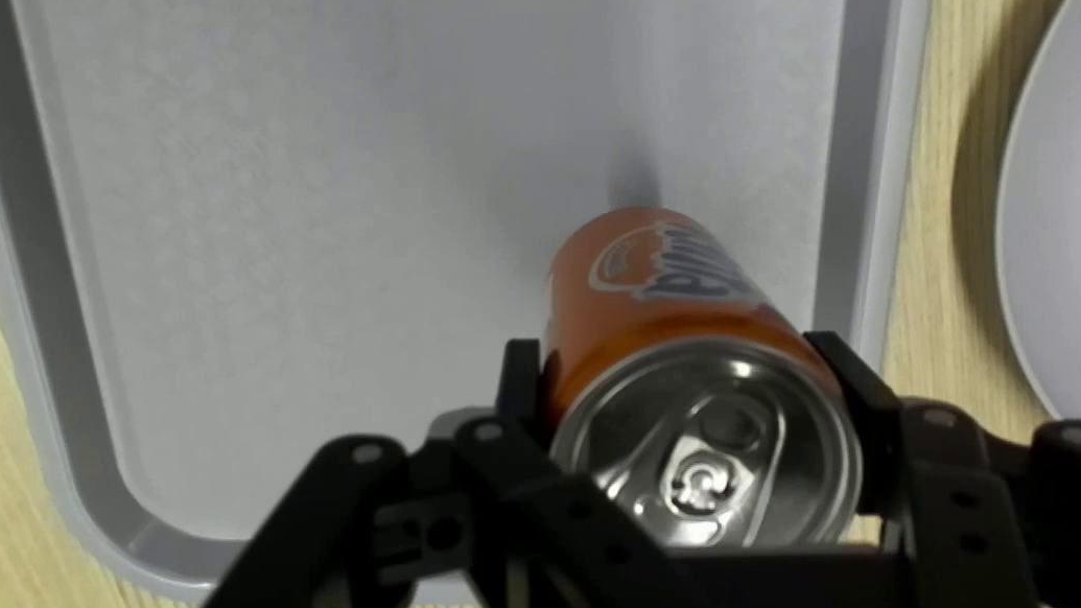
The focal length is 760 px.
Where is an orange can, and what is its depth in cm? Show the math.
Location: (698, 418)
Endpoints: (544, 377), (832, 377)
Size in pixels = 832 - 544 = 288 px
Physical size: about 5.2 cm
Depth = focal length * physical size / size in pixels = 760 * 5.2 / 288 = 13.7 cm
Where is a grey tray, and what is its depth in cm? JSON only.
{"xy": [299, 125], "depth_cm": 25.7}
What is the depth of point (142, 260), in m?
0.28
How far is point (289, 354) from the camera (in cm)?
28.5
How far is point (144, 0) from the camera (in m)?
0.25
